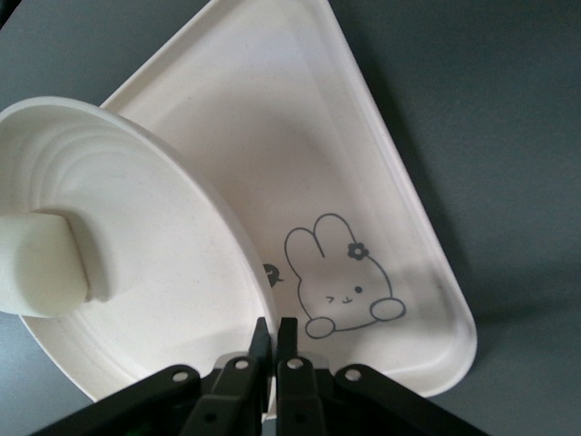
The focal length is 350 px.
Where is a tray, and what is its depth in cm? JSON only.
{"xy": [381, 182], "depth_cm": 16.4}
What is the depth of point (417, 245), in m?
0.162
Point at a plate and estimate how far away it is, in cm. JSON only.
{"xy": [173, 301], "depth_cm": 19.0}
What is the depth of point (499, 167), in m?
0.146
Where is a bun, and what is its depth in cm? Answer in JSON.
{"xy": [41, 263], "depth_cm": 18.5}
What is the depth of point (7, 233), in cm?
17.8
